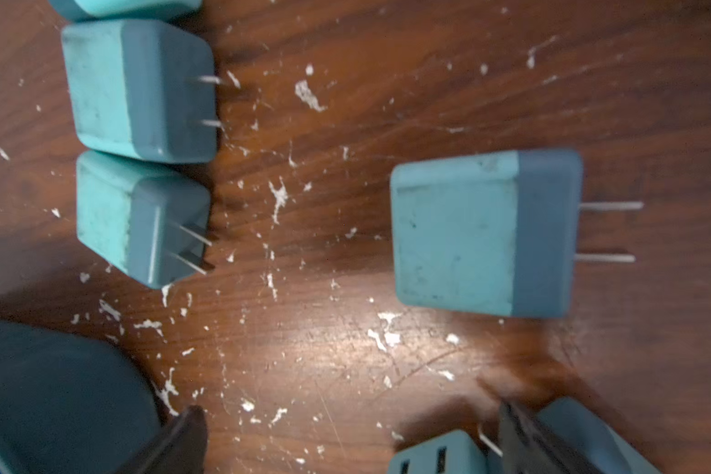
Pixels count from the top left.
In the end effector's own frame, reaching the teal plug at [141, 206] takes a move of 7.6 centimetres left, 4.9 centimetres up and 4.8 centimetres forward.
